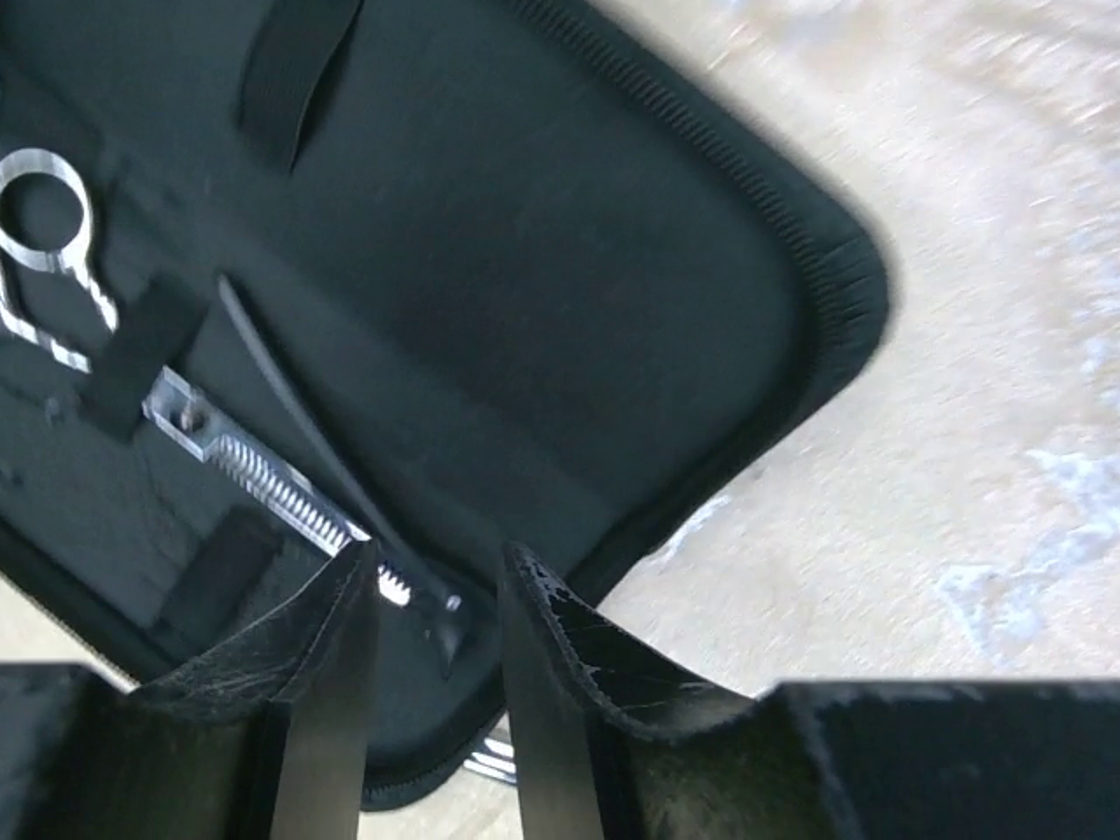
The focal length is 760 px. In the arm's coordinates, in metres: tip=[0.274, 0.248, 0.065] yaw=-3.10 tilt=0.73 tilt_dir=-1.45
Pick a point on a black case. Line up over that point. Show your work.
Black case: pixel (566, 293)
Where the gripper would land: (452, 520)
Error right in the image ≈ 0.027 m
Error up in the image ≈ 0.056 m
Image right, in the arm's axes = (cos(yaw), sin(yaw)) = (cos(-3.10), sin(-3.10)) = (-0.999, -0.042)
Image up, in the arm's axes = (-sin(yaw), cos(yaw)) = (0.042, -0.999)
Move = error right × image right + error up × image up = 0.027 × (-0.999, -0.042) + 0.056 × (0.042, -0.999) = (-0.025, -0.057) m
Target = tip + move = (0.274, 0.248) + (-0.025, -0.057) = (0.249, 0.191) m
Distance to move = √((-0.025)² + (-0.057)²) = 0.062 m
Lined up to begin with (within 0.02 m)? 0.062 ≥ 0.02, so no
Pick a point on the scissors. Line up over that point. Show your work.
Scissors: pixel (195, 424)
Where the gripper would land: (452, 520)
Error right in the image ≈ -0.064 m
Error up in the image ≈ 0.024 m
Image right, in the arm's axes = (cos(yaw), sin(yaw)) = (cos(-3.10), sin(-3.10)) = (-0.999, -0.042)
Image up, in the arm's axes = (-sin(yaw), cos(yaw)) = (0.042, -0.999)
Move = error right × image right + error up × image up = -0.064 × (-0.999, -0.042) + 0.024 × (0.042, -0.999) = (0.065, -0.021) m
Target = tip + move = (0.274, 0.248) + (0.065, -0.021) = (0.339, 0.227) m
Distance to move = √(0.065² + (-0.021)²) = 0.068 m
Lined up to begin with (within 0.02 m)? 0.068 ≥ 0.02, so no
